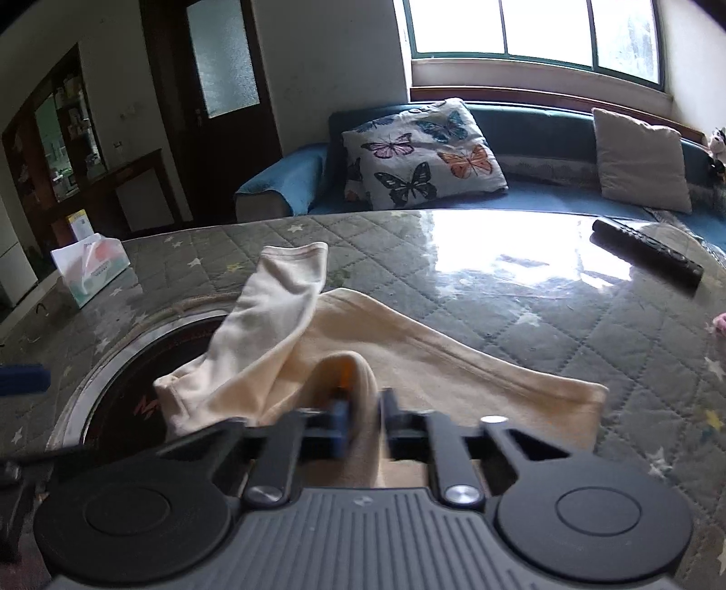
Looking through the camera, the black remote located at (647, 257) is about 283 mm away.
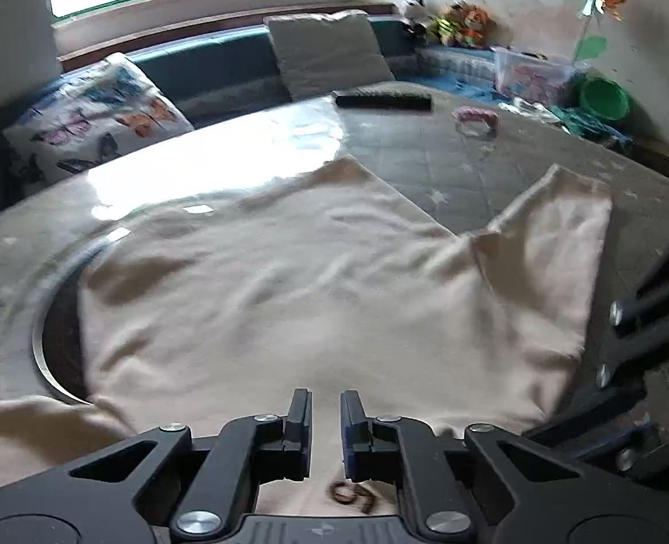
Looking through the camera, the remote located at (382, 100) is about 657 mm away.
